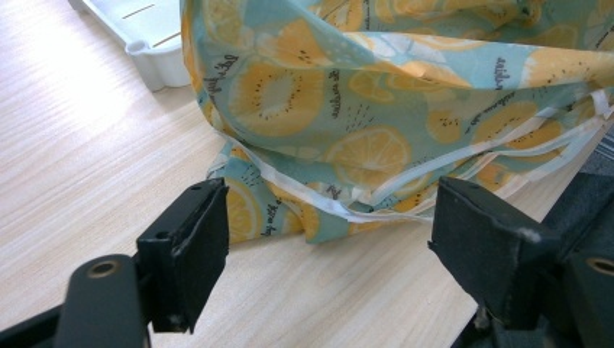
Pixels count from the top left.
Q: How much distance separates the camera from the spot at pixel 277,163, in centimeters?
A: 18.5
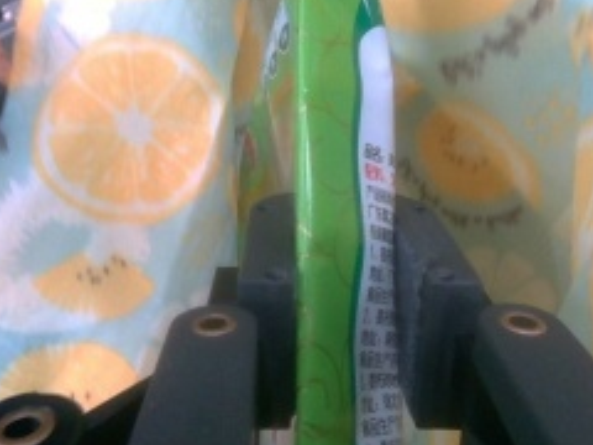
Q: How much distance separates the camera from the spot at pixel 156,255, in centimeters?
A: 14.9
